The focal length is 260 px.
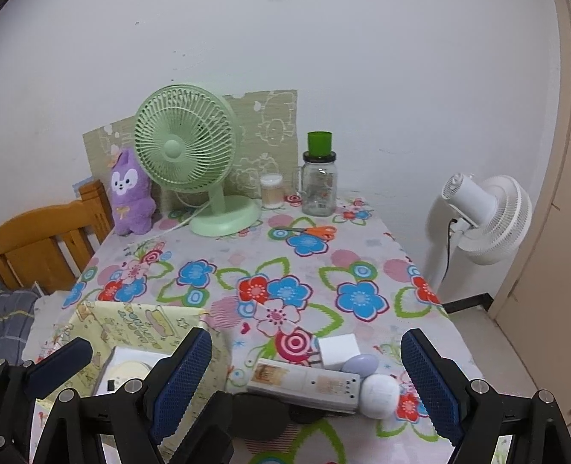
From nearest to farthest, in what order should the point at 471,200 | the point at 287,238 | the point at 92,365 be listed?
the point at 92,365, the point at 287,238, the point at 471,200

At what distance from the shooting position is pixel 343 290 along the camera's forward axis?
0.390 metres

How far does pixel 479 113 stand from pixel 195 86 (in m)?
0.792

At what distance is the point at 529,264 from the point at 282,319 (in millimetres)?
1200

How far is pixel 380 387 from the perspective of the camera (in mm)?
231

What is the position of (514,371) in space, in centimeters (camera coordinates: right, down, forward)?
(109.4, 63.9, 75.8)

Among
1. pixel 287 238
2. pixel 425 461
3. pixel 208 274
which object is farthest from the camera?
pixel 287 238

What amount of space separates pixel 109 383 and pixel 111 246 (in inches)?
16.06

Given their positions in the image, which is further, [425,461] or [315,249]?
[315,249]

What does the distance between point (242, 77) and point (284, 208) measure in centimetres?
34.4

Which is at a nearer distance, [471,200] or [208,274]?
[208,274]

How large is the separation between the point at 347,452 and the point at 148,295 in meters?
0.389

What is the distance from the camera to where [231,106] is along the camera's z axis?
577 millimetres

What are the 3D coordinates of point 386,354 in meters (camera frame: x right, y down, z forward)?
(0.126, 0.152, 0.285)

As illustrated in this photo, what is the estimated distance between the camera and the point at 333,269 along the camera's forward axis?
434 millimetres

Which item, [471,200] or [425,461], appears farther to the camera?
[471,200]

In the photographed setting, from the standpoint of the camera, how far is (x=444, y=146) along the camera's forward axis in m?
0.662

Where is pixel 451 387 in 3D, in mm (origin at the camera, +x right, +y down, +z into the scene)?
(52, 48, 60)

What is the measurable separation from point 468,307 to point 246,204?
130.0 cm

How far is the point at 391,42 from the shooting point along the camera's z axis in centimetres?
50.2

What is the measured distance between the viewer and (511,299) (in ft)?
2.991

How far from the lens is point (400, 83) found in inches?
22.21

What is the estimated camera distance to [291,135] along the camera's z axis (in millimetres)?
632
